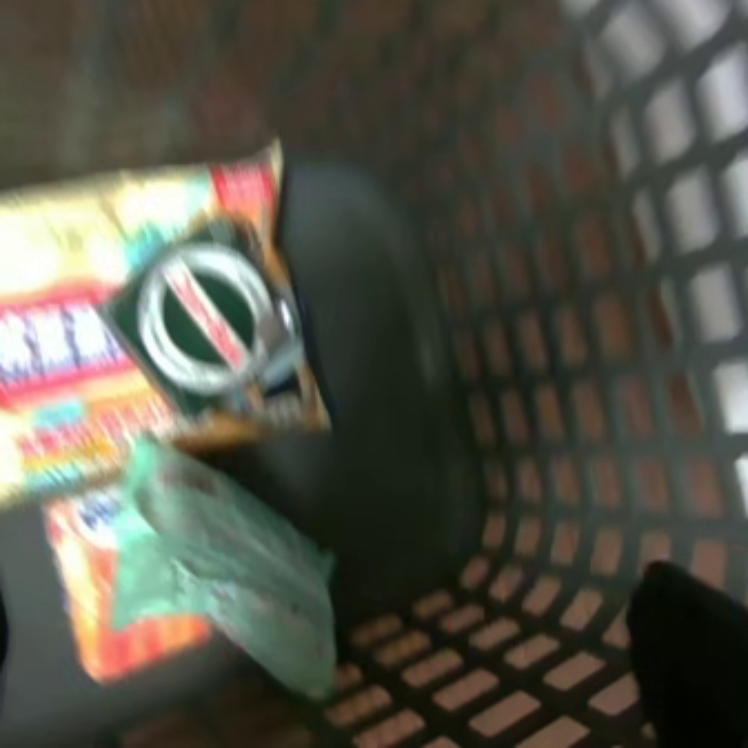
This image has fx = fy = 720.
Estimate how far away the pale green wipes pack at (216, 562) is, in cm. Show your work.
Actual size ≈ 9.8 cm
Edge pixels: (115, 527), (329, 603)
Size in pixels = √((329 - 115)² + (603 - 527)²) = 227 px
Distance = focal length × actual size / size in pixels = 720 × 9.8 / 227 = 31.1 cm
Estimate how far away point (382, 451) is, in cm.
37.7
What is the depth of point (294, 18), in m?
0.229
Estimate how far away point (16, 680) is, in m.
0.294
